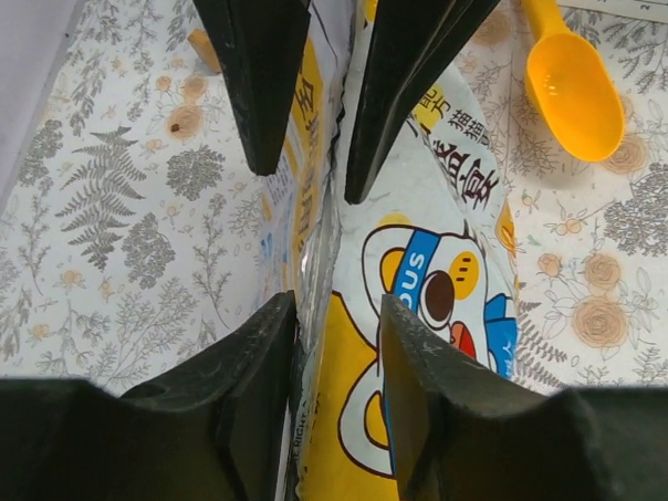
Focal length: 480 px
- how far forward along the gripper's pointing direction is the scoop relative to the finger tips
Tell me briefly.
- The scoop is 283mm ahead.
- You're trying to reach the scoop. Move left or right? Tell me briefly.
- Right!
